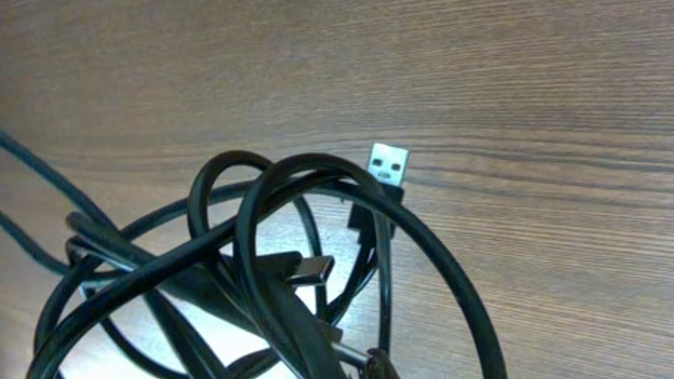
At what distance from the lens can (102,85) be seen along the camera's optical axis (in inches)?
17.32

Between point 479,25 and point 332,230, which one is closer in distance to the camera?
point 479,25

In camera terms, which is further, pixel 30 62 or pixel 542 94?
pixel 30 62

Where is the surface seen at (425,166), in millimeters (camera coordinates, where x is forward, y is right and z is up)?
(289, 54, 14)

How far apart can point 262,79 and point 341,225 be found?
0.116m

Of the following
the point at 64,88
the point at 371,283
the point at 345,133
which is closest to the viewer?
the point at 345,133

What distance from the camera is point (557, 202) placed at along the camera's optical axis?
253 millimetres

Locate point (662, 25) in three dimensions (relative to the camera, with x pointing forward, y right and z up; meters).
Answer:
(0.208, 0.146, 0.073)

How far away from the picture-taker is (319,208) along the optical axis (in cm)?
34.2

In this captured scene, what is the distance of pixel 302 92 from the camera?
324mm

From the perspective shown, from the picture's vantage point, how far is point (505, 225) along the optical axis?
0.894 feet

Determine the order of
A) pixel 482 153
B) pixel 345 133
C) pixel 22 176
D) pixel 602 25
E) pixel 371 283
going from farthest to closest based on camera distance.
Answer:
pixel 22 176 > pixel 371 283 > pixel 345 133 > pixel 482 153 > pixel 602 25

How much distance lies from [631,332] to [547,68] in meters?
0.148

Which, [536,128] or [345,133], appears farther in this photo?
[345,133]

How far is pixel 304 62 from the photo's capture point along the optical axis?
317 millimetres

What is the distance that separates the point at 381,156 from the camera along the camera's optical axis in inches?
11.96

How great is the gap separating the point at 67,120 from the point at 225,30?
0.238m

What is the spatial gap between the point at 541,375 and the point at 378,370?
0.252 meters

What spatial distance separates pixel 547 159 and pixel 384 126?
0.320 feet

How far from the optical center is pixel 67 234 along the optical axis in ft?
1.796

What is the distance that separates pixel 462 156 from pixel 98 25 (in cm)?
33.6

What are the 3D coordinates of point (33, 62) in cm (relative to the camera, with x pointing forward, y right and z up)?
(49.1, -30.1, 12.6)

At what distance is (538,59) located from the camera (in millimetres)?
240
